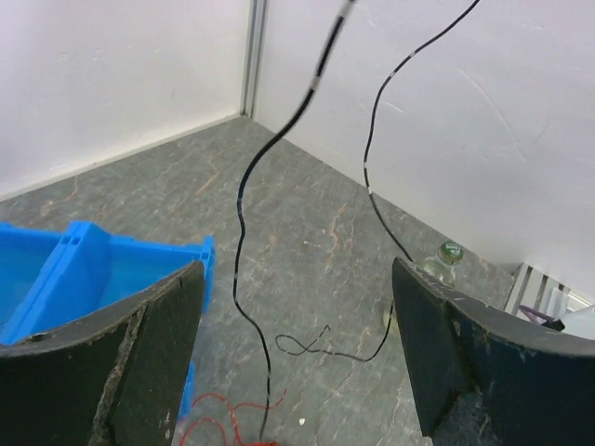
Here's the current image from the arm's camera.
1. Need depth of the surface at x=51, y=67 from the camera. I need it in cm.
Roughly 54.5 cm.
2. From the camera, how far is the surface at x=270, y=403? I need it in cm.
Roughly 42.3 cm.
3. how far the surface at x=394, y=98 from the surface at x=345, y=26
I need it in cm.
Roughly 16.8 cm.
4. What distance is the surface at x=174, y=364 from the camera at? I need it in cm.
Roughly 11.3 cm.
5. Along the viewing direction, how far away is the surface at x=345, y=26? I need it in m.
Roughly 0.701 m.
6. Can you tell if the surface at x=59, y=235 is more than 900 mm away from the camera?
No.
